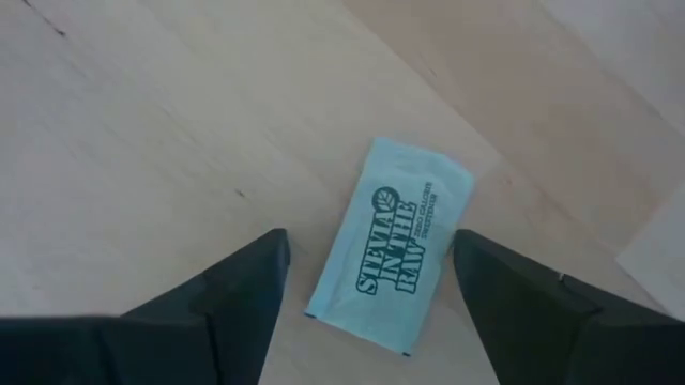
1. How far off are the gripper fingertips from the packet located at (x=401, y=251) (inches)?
0.6 inches
